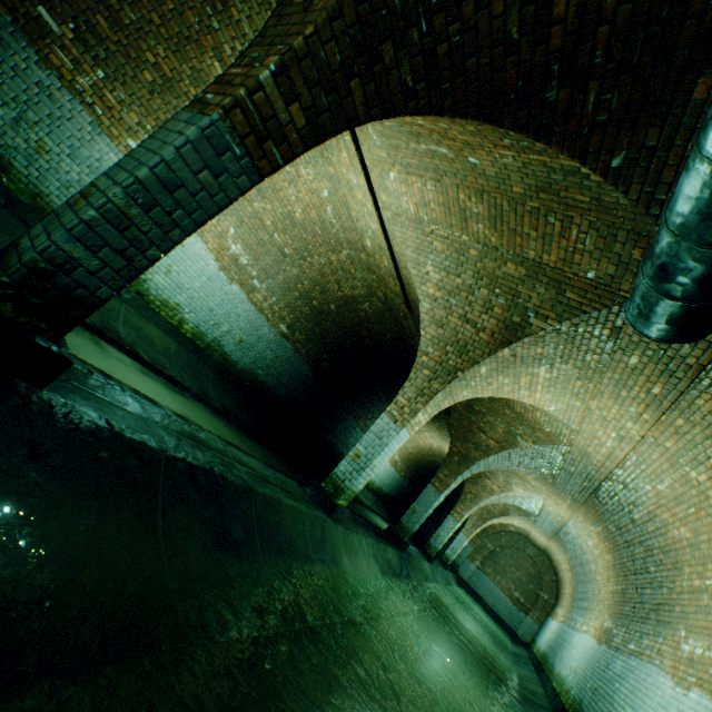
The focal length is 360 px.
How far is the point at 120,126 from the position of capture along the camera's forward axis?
558 centimetres

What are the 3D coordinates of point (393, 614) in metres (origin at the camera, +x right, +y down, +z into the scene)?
(0.60, 4.17, 5.74)

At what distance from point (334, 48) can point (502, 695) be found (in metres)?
10.1

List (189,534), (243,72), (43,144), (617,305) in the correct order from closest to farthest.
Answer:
(243,72) → (189,534) → (617,305) → (43,144)

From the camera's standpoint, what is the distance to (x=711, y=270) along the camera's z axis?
90.4 inches

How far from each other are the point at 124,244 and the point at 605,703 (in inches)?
390

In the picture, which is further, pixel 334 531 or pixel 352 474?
pixel 352 474

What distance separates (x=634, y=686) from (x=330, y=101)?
913cm

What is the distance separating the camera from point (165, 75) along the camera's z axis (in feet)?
18.0

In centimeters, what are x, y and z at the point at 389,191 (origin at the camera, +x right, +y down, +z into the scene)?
(55, -268, 581)

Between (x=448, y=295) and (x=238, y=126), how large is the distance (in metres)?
4.50

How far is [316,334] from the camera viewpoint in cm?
1065

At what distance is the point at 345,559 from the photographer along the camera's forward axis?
540 cm

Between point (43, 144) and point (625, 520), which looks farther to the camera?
point (625, 520)

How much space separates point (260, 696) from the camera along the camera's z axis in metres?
2.25

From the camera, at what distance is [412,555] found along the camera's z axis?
1055 centimetres

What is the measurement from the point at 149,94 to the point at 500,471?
14.2 meters

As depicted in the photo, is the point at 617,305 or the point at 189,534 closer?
the point at 189,534

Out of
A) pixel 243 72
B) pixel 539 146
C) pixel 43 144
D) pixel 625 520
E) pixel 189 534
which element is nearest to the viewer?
pixel 243 72

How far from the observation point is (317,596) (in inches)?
148

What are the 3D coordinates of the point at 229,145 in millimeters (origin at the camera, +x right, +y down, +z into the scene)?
(-779, -1301, 2197)

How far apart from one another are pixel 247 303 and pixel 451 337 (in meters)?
5.08

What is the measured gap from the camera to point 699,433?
4.64 meters
